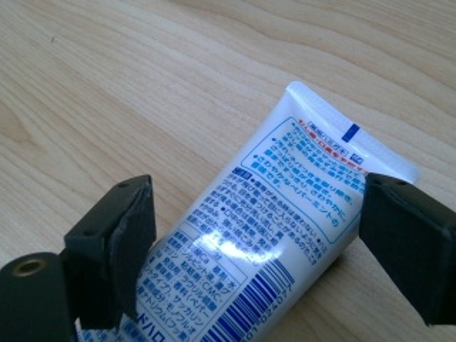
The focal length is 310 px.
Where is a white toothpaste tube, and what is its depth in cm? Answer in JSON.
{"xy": [265, 228], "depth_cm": 9.2}
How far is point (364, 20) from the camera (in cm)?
15.3
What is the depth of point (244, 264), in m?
0.087
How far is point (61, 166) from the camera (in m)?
0.133
